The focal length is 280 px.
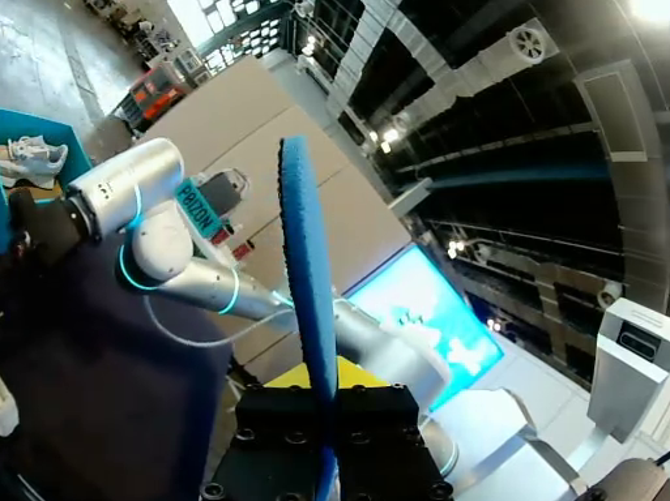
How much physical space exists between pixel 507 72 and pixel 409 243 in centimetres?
351.1

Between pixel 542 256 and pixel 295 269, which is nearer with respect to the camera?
pixel 295 269

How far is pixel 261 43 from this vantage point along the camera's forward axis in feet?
21.92

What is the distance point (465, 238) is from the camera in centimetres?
755.6

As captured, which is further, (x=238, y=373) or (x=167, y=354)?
(x=238, y=373)

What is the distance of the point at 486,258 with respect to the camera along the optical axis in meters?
7.23

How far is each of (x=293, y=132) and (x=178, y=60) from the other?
2.72 metres

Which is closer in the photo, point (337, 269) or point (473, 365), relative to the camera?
point (473, 365)

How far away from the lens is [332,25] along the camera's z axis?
5351 mm

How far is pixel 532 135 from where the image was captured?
3741mm

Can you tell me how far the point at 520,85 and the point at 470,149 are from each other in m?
2.31

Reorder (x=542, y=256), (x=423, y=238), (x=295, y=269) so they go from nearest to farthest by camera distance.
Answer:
1. (x=295, y=269)
2. (x=542, y=256)
3. (x=423, y=238)

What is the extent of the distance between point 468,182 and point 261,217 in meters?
5.29

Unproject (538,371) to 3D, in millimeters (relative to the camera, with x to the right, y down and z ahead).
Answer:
(2154, 1268, 2122)

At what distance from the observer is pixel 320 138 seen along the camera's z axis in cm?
218.5

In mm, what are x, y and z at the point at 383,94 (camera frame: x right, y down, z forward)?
(1268, -4072, 6328)

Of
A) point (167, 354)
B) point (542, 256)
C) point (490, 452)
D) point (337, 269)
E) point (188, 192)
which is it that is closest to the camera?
point (490, 452)

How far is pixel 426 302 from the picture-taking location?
182.0cm

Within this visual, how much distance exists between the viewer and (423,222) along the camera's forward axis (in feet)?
28.47

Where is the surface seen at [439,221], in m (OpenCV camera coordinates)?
(3.239, -0.912, 8.127)

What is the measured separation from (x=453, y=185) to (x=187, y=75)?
20.149 ft

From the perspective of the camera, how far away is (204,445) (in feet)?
1.61

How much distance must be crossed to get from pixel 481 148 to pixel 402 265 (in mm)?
4841
